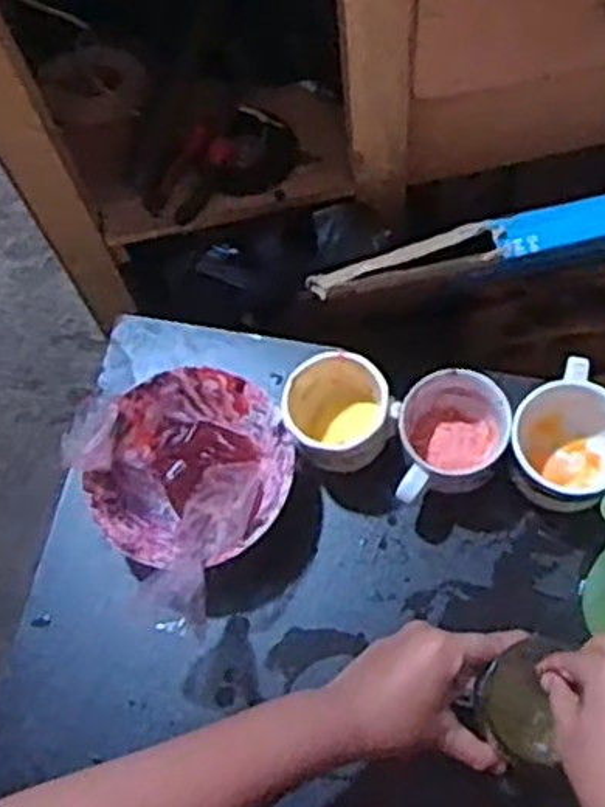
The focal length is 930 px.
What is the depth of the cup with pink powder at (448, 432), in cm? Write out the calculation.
Opposite edges: (453, 367), (453, 494)
Actual size ≈ 9.5 cm
Size in the image = 494 − 367 = 127 px
Depth = focal length × actual size / size in the image = 930 × 9.5 / 127 = 69.6 cm
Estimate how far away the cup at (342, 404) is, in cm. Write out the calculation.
Opposite edges: (336, 350), (336, 473)
Actual size ≈ 9.3 cm
Size in the image = 473 − 350 = 123 px
Depth = focal length × actual size / size in the image = 930 × 9.3 / 123 = 70.3 cm
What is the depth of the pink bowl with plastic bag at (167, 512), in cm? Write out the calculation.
Opposite edges: (90, 398), (199, 625)
Actual size ≈ 18.6 cm
Size in the image = √((199 − 90)² + (625 − 398)²) = 252 px
Depth = focal length × actual size / size in the image = 930 × 18.6 / 252 = 68.6 cm
